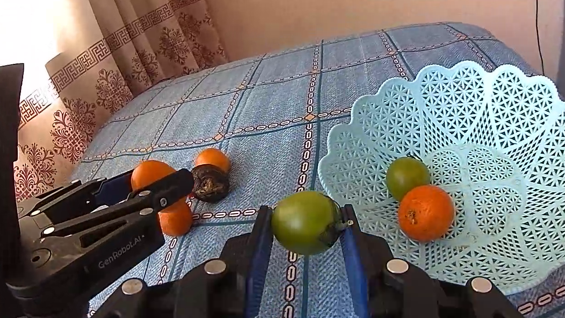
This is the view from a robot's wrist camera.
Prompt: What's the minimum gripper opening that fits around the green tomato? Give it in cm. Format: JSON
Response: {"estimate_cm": 2.9}

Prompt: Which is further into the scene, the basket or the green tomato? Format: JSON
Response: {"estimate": "basket"}

